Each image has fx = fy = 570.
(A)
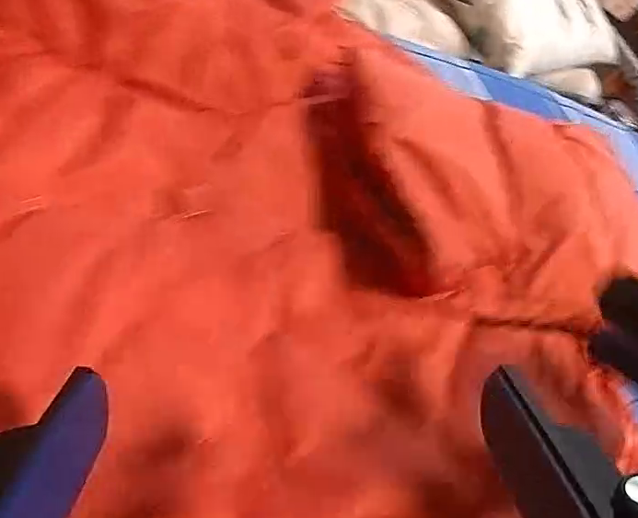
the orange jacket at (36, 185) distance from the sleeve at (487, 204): 0.189 m.
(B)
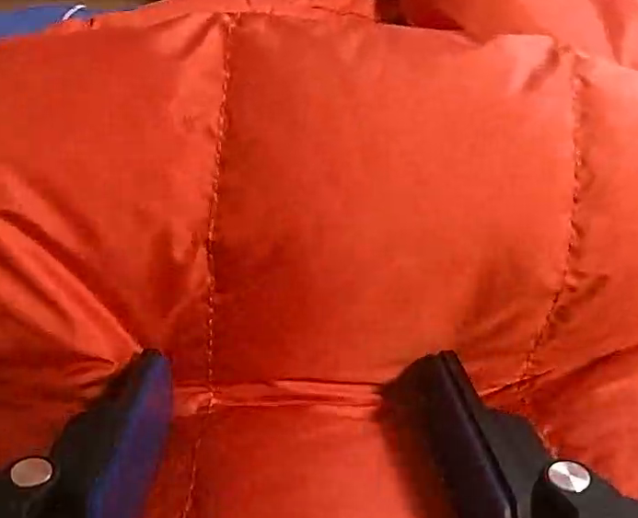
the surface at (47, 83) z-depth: 0.120 m.
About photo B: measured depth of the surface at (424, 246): 0.120 m.
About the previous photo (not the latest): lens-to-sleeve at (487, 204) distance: 0.253 m.
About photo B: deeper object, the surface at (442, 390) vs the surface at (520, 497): The surface at (442, 390).
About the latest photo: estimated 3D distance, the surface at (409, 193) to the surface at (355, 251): 0.017 m.
